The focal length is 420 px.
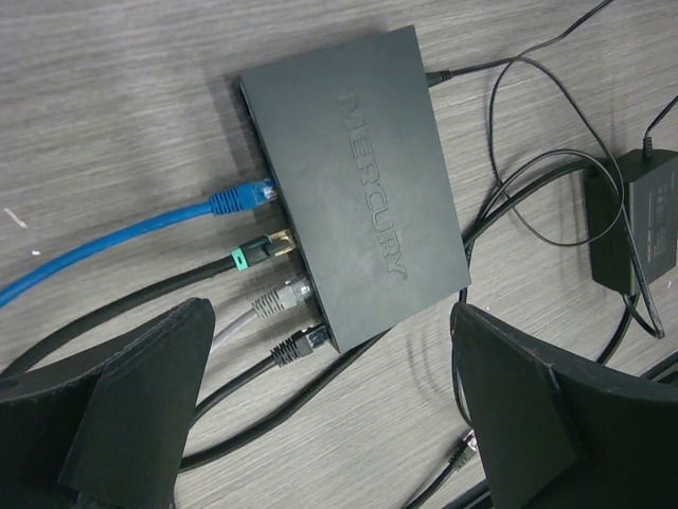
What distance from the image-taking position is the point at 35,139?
18.5cm

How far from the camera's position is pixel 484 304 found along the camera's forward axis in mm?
328

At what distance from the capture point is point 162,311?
0.743 ft

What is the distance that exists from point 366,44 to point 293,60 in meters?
0.04

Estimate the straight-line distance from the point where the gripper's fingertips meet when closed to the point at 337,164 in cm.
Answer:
9.7

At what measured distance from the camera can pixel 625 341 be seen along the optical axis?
42.5cm

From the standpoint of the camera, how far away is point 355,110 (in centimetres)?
21.7

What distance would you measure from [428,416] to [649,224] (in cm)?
23.2

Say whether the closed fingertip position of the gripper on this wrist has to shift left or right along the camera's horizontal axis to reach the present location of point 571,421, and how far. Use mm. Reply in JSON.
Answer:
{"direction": "right", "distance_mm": 45}

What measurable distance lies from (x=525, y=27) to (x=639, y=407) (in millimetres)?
299

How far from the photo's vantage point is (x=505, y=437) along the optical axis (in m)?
0.10

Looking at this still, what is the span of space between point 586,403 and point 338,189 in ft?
0.56

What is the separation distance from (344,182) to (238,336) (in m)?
0.11

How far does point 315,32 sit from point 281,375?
204 mm

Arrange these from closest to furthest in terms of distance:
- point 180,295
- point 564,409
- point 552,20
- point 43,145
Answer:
1. point 564,409
2. point 43,145
3. point 180,295
4. point 552,20

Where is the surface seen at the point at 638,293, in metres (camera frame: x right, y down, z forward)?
(0.253, 0.031, 0.350)

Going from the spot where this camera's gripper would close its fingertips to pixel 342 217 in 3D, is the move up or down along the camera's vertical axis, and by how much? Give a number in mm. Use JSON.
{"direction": "up", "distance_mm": 39}

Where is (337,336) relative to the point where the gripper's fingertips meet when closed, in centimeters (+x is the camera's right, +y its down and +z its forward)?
(0.2, 2.8, 9.2)

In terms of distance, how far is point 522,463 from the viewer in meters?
0.09

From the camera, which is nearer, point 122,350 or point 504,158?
point 122,350

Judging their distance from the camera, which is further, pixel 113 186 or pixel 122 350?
pixel 113 186

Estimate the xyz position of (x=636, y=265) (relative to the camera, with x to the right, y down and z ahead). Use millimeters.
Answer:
(237, 7, 330)

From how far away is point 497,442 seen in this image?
0.350ft

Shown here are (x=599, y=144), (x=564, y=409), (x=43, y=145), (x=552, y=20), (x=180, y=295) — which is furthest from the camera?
(x=599, y=144)

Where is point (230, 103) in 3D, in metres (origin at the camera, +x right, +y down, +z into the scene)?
(-0.057, -0.080, 0.216)

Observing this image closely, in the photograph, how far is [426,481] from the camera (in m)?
0.35

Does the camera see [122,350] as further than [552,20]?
No
